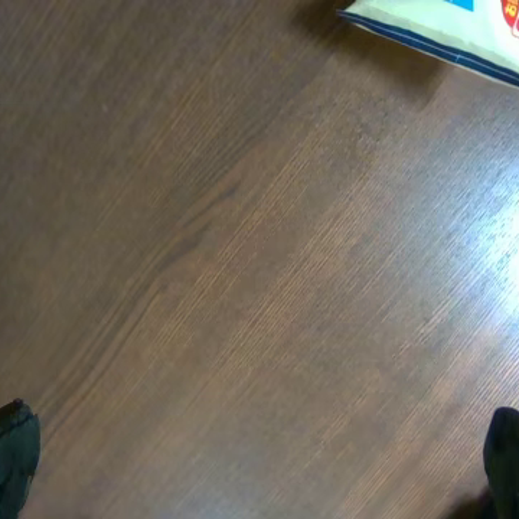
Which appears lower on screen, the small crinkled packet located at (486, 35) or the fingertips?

the fingertips

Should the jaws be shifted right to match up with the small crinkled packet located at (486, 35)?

yes

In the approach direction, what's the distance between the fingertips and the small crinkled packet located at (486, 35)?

23.3 centimetres

